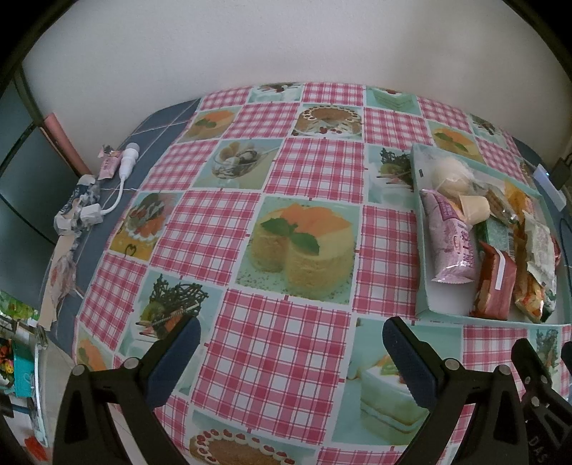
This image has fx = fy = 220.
[INFO] depth order the spot at pixel (x=374, y=107) vs the spot at pixel (x=197, y=418) - farther: The spot at pixel (x=374, y=107).
[INFO] the spot at pixel (x=194, y=266) camera distance: 234 mm.
[INFO] deeper object, the spot at pixel (x=203, y=385) vs the spot at pixel (x=175, y=309): The spot at pixel (x=175, y=309).
[INFO] the spot at pixel (x=130, y=333) depth from viewpoint: 203 mm.
[INFO] measured distance the spot at pixel (x=175, y=309) to the spot at pixel (x=203, y=385): 88 mm.
[INFO] sensor-to-spot at pixel (x=356, y=324) distance: 185 mm.
